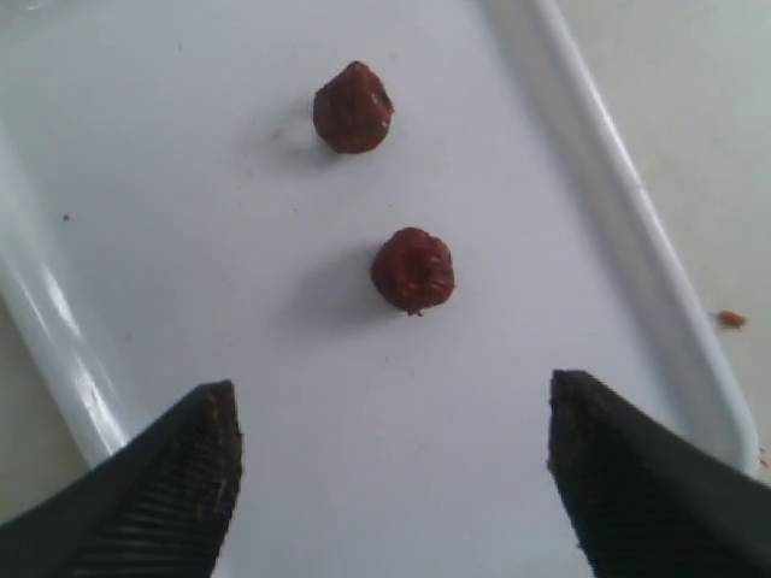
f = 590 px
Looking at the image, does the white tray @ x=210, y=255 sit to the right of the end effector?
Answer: No.
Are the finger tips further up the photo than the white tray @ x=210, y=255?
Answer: No.
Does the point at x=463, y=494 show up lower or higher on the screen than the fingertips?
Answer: Lower.
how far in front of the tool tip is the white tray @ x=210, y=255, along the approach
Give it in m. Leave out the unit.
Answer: 0.08
